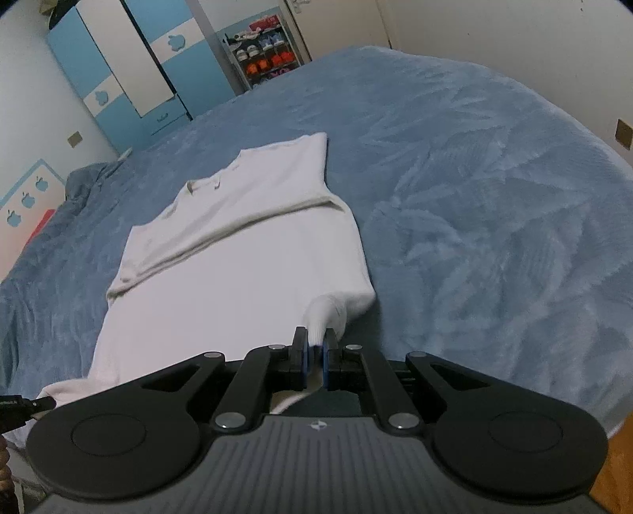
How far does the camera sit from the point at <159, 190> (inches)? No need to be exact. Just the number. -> 30
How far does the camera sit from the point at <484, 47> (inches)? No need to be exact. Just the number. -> 43
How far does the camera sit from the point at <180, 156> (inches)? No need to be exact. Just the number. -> 35
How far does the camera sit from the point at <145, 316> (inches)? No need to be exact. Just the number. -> 16
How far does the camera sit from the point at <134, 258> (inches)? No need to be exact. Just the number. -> 20
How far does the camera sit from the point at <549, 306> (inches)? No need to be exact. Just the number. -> 8
